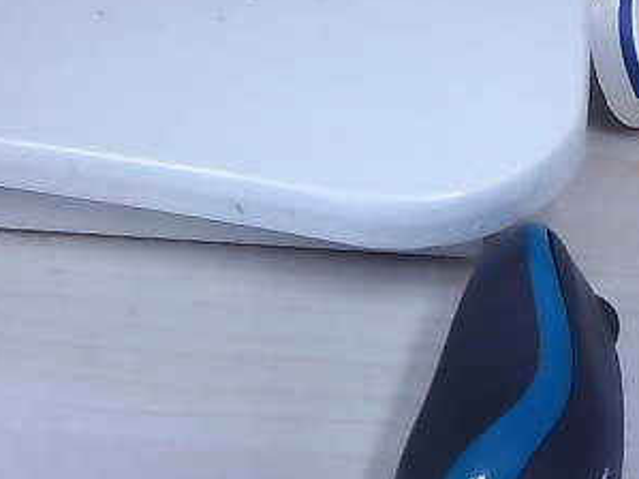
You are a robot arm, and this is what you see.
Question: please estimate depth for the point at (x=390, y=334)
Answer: That's 28.3 centimetres.

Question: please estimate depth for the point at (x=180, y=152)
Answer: That's 26.5 centimetres.

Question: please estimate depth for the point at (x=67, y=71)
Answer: That's 29.8 centimetres.

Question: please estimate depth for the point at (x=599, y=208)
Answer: That's 31.0 centimetres.

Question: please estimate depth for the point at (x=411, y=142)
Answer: That's 25.8 centimetres.

